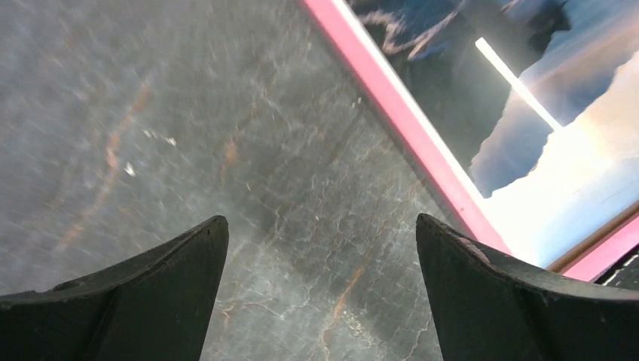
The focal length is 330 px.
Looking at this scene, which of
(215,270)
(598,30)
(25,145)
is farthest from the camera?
(598,30)

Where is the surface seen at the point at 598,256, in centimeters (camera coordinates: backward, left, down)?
(-30.9, -26.2, 7.1)

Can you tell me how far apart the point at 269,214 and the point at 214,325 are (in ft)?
0.382

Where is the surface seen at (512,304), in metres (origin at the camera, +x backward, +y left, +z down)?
(-0.073, -0.042, 0.028)

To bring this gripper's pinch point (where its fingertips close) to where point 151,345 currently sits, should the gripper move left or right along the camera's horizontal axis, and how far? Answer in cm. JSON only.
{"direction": "left", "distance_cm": 4.2}

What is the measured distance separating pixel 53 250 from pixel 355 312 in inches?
11.39

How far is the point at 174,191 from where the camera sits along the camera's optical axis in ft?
1.011

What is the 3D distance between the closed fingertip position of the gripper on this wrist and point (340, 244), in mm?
170

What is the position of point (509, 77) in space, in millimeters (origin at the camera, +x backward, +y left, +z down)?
(-323, -184, -105)

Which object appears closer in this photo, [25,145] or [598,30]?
[25,145]

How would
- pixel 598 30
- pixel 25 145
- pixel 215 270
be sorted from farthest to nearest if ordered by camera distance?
pixel 598 30 → pixel 25 145 → pixel 215 270

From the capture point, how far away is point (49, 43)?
0.308m

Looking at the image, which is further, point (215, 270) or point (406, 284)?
point (406, 284)

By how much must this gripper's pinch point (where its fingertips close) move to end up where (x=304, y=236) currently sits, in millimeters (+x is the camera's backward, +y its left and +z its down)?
(-162, 18, 34)

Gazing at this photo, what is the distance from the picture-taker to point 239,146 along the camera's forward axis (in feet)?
1.023

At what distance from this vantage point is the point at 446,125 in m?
0.319

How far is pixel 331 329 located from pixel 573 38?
14.74 inches

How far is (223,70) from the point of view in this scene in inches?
12.34

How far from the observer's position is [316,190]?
1.028ft

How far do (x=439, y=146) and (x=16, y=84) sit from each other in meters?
0.408

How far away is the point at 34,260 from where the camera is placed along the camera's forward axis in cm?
30.1

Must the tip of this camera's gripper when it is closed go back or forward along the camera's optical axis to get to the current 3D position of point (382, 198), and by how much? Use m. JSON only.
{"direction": "forward", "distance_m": 0.166}

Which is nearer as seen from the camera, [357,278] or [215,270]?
[215,270]

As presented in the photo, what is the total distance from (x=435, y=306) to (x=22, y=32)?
42.1cm

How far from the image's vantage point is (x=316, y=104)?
1.037ft

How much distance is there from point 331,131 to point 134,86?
19.3 centimetres

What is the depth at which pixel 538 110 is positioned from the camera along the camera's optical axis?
32.2cm
